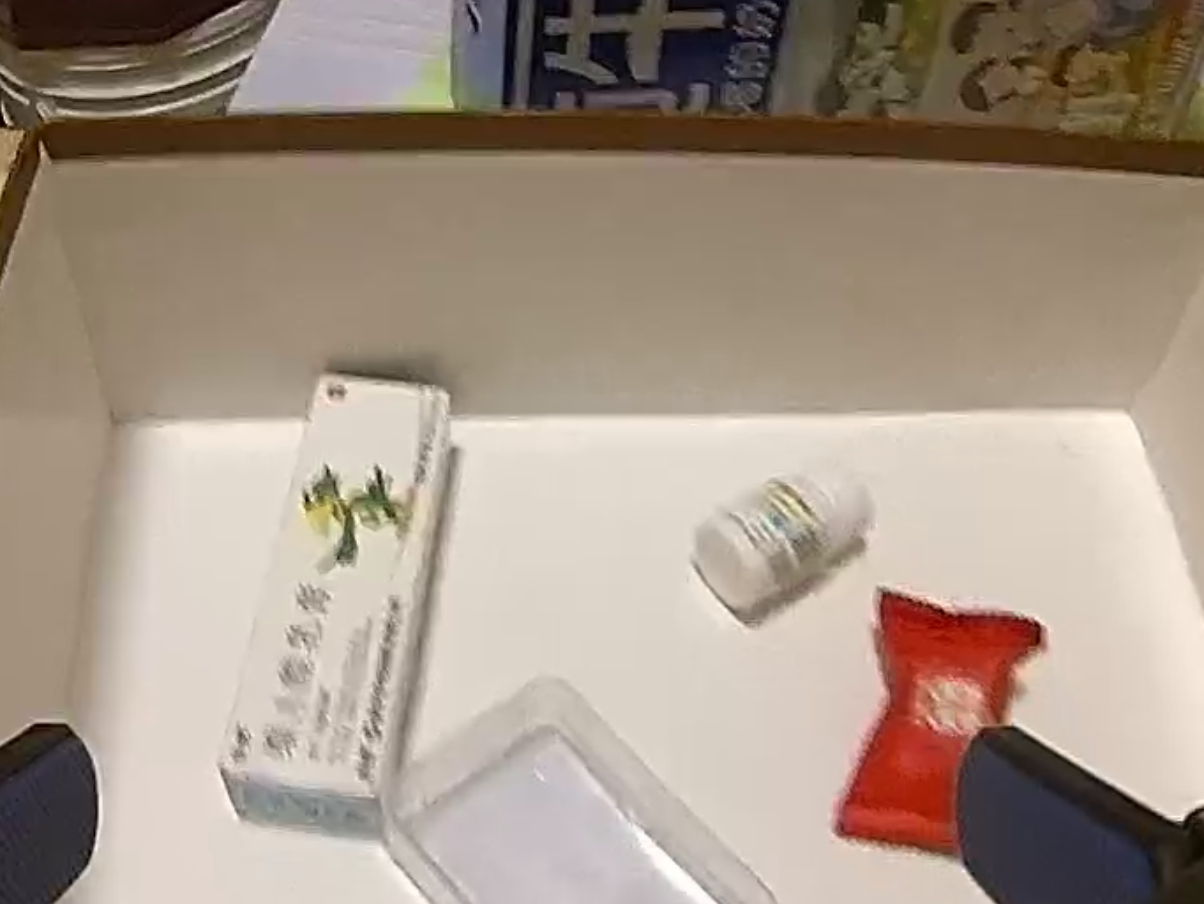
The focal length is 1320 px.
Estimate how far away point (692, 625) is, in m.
0.359
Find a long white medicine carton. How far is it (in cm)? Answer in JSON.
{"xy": [341, 606], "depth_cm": 32.6}
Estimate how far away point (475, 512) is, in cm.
37.9
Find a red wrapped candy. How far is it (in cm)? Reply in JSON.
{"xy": [933, 712], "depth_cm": 31.9}
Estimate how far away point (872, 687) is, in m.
0.347
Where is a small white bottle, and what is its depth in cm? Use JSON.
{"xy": [782, 539], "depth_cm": 35.0}
